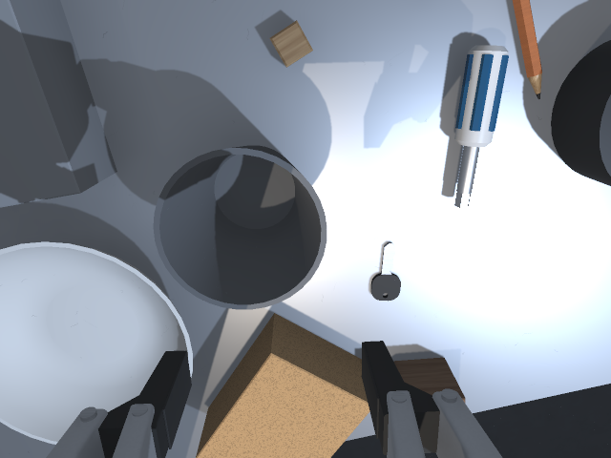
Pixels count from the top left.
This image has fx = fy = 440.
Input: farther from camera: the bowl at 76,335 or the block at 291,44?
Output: bowl
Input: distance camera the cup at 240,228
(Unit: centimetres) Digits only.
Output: 29.5
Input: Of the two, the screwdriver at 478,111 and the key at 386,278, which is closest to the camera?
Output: screwdriver
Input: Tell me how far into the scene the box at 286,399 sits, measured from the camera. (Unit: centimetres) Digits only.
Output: 29.2
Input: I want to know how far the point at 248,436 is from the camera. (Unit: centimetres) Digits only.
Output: 30.3
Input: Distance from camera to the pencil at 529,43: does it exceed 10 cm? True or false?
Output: True
